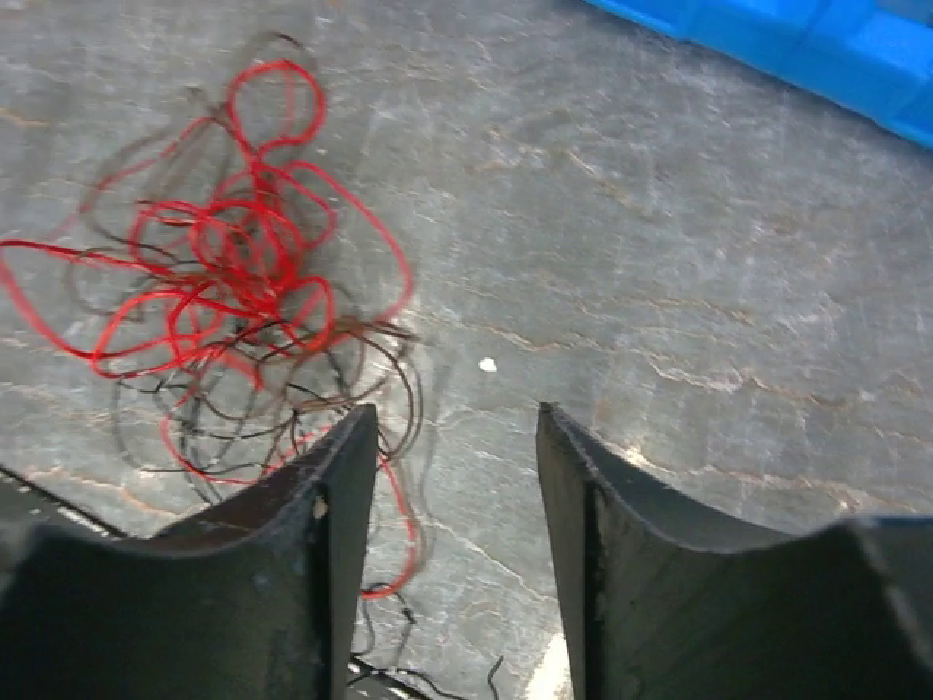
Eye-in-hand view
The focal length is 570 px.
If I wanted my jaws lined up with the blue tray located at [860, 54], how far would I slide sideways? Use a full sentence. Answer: Taken left-right from the claw, the blue tray located at [860, 54] is located 139 mm right.
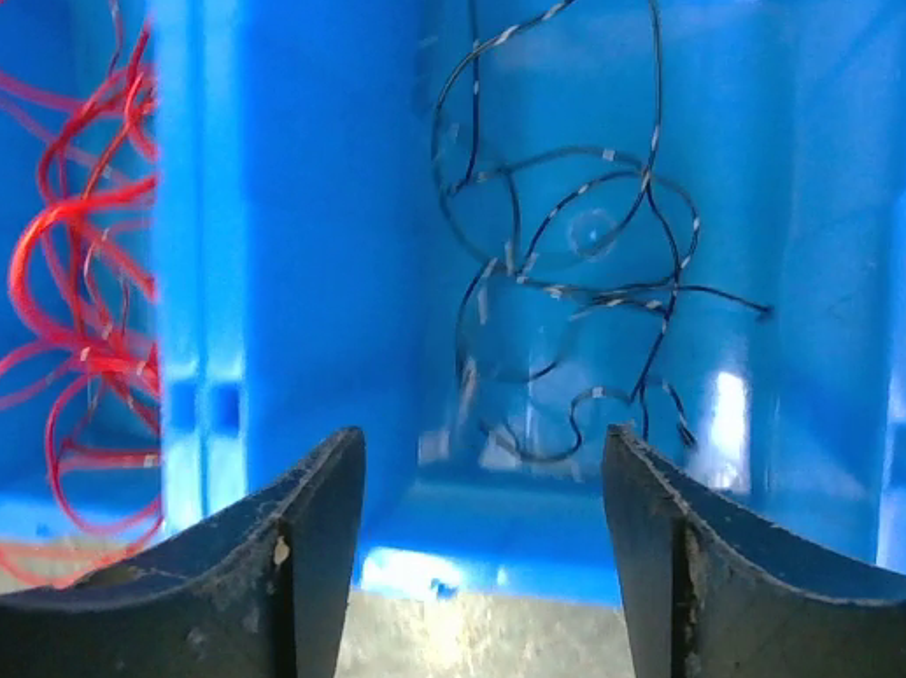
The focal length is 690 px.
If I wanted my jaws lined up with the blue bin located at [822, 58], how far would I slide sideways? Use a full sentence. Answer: Taken left-right from the claw, the blue bin located at [822, 58] is located 91 mm right.
